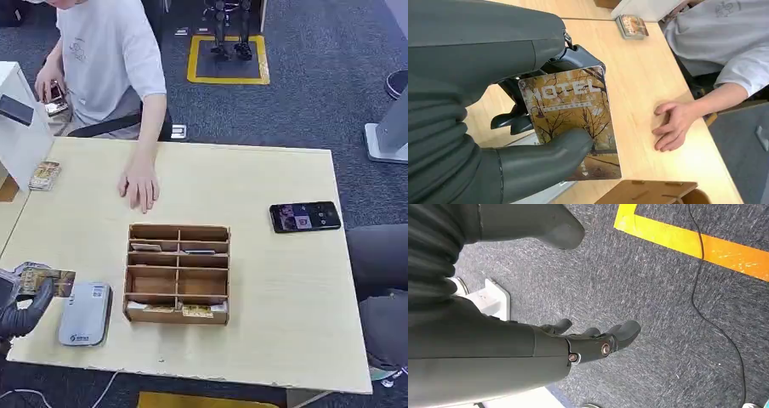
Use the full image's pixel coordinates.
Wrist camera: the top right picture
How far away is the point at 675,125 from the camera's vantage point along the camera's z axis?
1.254ft

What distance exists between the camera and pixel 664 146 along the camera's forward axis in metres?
0.38
